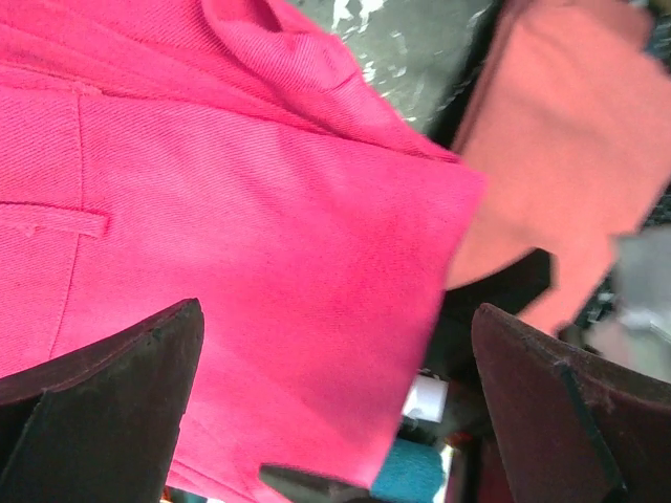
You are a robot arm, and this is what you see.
Prompt: Looking at the image, how far left or right of the fingertips is the pink cloth located at (584, 123)? Roughly is fine. Tell me briefly.
Response: Close to 15 cm to the right.

Prompt: Tool tip moves 8 cm along its heading. Still short of the pink cloth located at (584, 123) afterwards? Yes or no?
Response: yes

